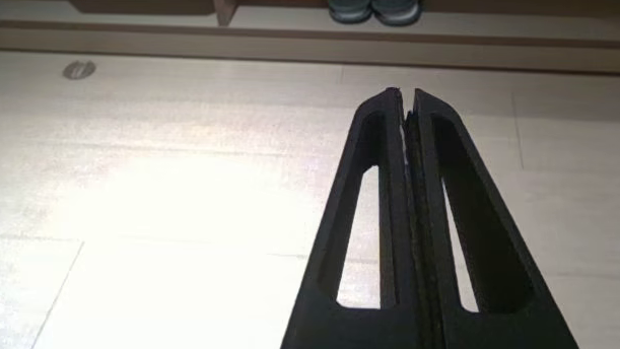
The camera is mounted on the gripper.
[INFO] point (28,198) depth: 1038 millimetres
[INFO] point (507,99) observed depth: 1138 millimetres
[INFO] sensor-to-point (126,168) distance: 1072 millimetres
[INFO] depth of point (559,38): 1135 millimetres
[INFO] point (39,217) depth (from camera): 1010 millimetres
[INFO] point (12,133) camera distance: 1146 millimetres
